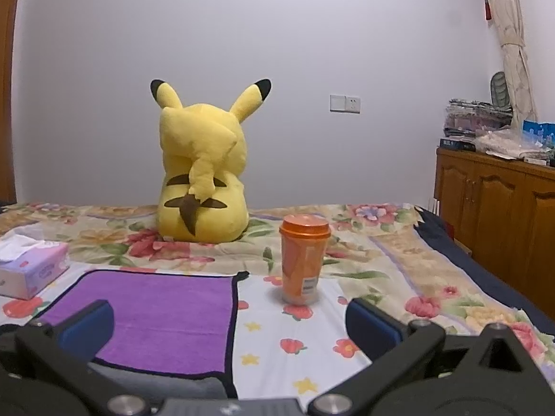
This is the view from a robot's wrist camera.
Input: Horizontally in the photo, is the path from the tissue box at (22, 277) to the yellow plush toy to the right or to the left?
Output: Right
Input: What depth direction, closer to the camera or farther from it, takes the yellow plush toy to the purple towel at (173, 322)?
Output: Closer
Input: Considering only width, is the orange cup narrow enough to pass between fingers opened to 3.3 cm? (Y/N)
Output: N
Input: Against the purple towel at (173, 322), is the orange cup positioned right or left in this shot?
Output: Right
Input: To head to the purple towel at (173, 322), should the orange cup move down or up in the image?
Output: Down
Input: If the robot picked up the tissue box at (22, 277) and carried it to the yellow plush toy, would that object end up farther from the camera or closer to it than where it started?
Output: Farther
